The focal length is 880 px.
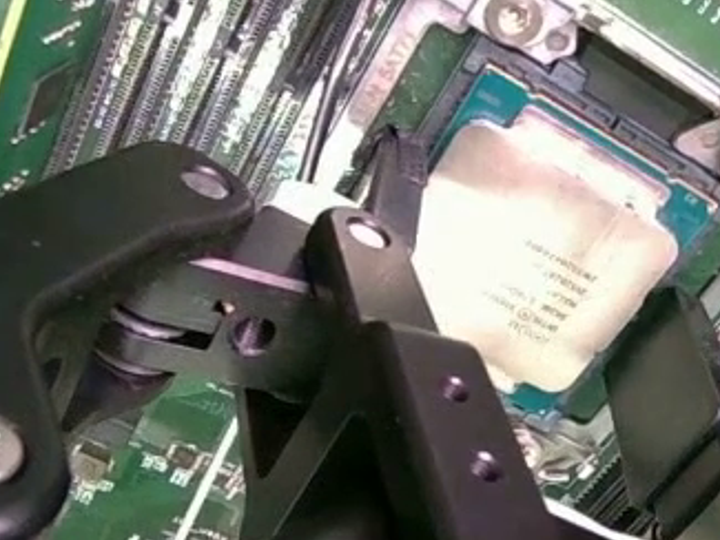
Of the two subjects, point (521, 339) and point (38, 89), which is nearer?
point (38, 89)

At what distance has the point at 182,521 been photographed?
201 mm

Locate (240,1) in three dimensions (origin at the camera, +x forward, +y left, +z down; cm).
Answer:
(14.0, 1.8, -4.1)

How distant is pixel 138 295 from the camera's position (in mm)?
104

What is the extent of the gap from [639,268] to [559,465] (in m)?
0.051

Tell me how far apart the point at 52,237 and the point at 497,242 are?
0.078 m

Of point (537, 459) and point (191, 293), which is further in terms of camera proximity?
point (537, 459)

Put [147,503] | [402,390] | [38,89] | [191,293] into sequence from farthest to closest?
[147,503]
[38,89]
[191,293]
[402,390]

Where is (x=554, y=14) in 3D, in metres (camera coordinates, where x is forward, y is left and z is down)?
(0.131, -0.029, -0.038)

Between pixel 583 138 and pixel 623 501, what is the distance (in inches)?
3.28

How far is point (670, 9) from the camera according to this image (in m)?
0.133

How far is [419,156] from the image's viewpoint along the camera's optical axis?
0.141 meters

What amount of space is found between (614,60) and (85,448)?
135 mm

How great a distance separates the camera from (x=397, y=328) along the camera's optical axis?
0.092 metres

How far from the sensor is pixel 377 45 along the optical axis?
14.1 cm

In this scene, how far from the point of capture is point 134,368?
111mm

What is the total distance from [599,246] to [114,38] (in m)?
0.085

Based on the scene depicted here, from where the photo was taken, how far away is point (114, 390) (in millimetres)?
112

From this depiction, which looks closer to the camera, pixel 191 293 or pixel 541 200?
pixel 191 293

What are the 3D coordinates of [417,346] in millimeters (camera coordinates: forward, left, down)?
(90, -6, 8)

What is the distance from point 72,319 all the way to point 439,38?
77mm

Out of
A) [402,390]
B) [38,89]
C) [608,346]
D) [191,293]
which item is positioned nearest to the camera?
[402,390]

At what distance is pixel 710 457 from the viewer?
0.116 metres
